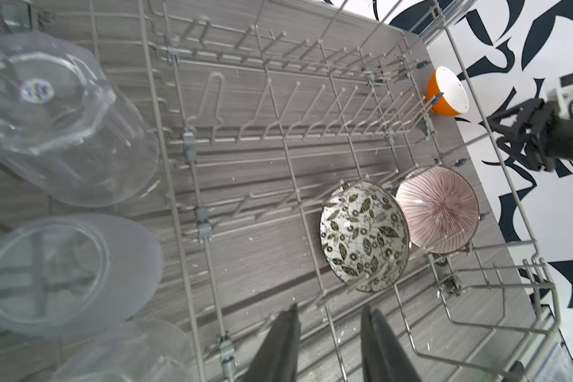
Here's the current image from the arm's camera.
does the dish rack @ [292, 139] fall within 20 cm of gripper tips
=> no
